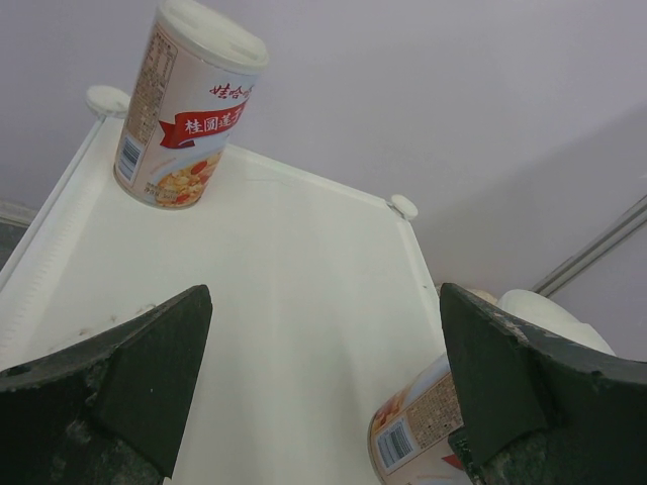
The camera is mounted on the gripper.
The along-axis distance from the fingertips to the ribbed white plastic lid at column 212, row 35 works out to 14.8 cm.
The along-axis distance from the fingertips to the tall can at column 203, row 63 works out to 13.0 cm.
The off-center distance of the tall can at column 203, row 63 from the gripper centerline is 6.5 cm to the left.
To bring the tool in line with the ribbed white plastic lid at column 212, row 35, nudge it left.
